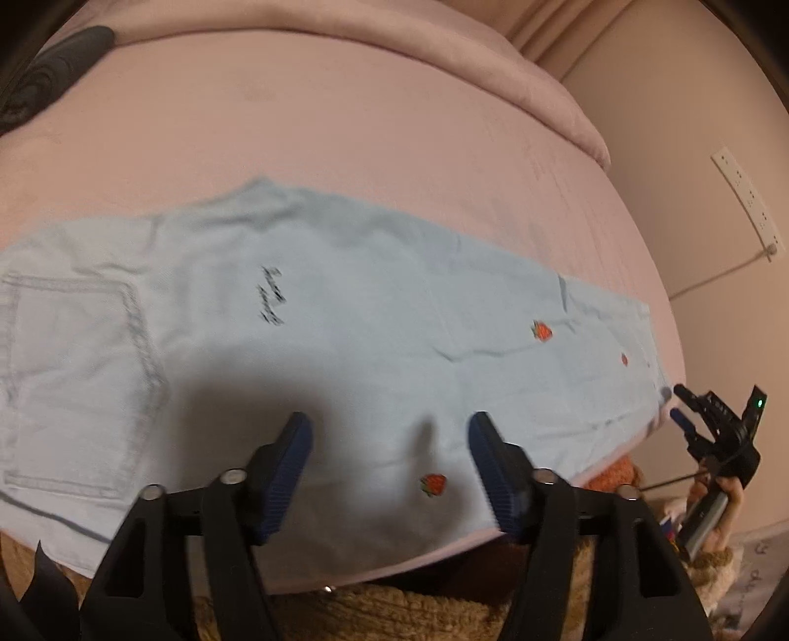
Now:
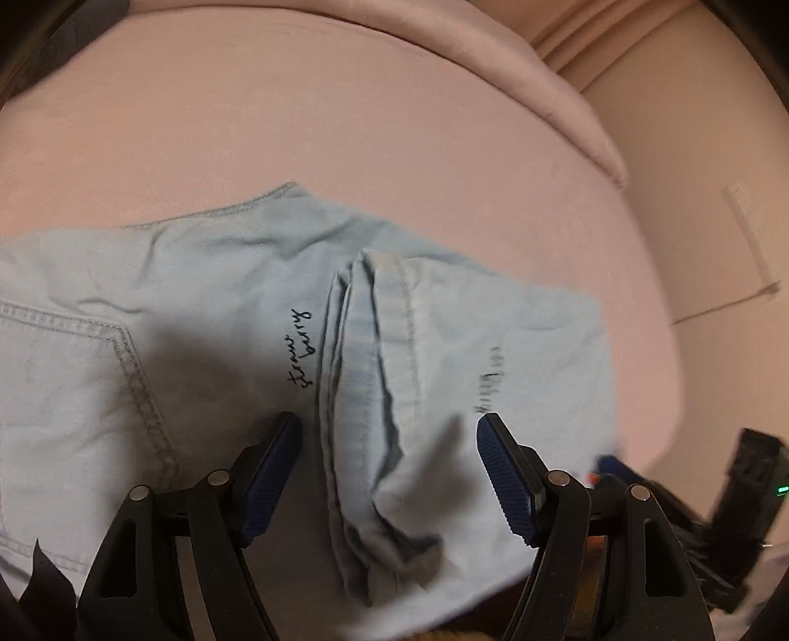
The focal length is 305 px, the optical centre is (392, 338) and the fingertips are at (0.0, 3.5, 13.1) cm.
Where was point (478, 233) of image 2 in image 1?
[440, 204]
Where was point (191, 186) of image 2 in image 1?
[185, 185]
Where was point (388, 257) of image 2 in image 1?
[343, 225]
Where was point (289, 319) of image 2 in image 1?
[261, 274]
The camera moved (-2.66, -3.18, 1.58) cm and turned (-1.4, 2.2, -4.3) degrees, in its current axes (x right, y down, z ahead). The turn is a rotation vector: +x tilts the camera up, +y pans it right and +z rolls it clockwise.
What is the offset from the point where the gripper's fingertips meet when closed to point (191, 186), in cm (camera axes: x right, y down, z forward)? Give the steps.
In image 1: (185, 185)
Lens distortion: too large to triangulate
Depth ≈ 12.1 cm
Right of the camera ≈ -10.7 cm
Down from the camera ≈ -8.1 cm
Offset = (right, down, depth) - fingertips = (-10.7, -8.1, 12.1) - (0.0, 3.5, 13.1) = (-10.7, -11.6, -1.0) cm
Would closing now pinch that exact spot? no
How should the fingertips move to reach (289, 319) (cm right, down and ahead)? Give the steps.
In image 1: (261, 274)
Lens distortion: too large to triangulate
Depth ≈ 11.7 cm
Right of the camera ≈ -4.1 cm
Down from the camera ≈ -0.8 cm
Offset = (right, down, depth) - fingertips = (-4.1, -0.8, 11.7) - (0.0, 3.5, 13.1) = (-4.1, -4.3, -1.4) cm
Would closing now pinch that exact spot? no
